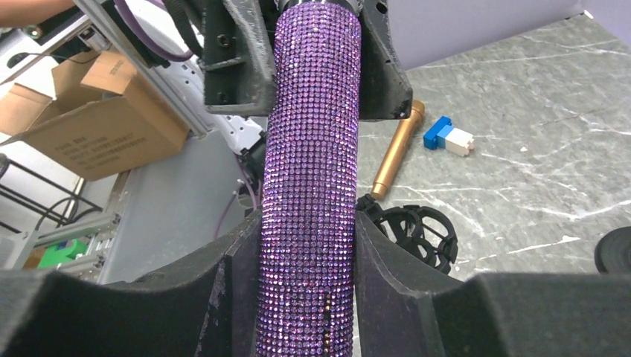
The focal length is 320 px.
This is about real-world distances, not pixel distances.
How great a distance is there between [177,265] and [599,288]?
82mm

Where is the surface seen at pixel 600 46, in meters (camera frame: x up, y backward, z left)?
(0.268, -0.655, -0.571)

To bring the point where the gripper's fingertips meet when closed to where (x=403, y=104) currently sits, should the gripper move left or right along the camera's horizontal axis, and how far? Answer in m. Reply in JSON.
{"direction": "right", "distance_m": 0.042}

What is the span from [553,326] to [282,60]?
0.128 meters

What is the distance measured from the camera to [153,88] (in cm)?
85.0

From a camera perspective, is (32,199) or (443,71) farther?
(32,199)

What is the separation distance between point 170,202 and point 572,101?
2.959ft

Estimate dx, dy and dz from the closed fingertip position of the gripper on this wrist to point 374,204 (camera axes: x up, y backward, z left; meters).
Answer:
(-0.010, -0.188, -0.061)

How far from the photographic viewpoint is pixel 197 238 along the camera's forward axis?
709 mm

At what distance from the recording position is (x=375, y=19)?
0.557 ft

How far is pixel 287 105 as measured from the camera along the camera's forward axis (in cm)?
12.9

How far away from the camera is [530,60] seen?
69.6 centimetres

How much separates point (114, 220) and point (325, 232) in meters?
0.899

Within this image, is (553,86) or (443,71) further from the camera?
(443,71)

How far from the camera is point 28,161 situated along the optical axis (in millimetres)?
2010

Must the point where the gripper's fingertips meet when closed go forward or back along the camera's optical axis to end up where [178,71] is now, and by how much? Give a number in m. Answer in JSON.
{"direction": "forward", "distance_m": 0.365}

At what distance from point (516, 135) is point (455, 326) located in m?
0.666

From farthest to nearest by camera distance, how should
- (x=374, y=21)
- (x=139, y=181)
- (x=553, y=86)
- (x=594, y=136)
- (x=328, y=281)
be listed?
(x=139, y=181), (x=553, y=86), (x=594, y=136), (x=374, y=21), (x=328, y=281)

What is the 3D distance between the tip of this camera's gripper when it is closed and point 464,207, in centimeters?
47.5

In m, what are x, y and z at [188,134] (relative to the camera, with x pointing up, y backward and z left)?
(0.126, -0.967, 0.398)

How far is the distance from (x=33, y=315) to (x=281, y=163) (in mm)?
96

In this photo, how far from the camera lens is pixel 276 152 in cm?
12.7

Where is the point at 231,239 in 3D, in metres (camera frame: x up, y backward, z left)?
(-0.020, -0.103, 0.029)

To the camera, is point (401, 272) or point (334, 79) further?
point (334, 79)

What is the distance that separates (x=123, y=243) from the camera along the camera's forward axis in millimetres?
781

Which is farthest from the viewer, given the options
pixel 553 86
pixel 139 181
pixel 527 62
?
pixel 139 181

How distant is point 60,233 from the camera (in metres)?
0.864
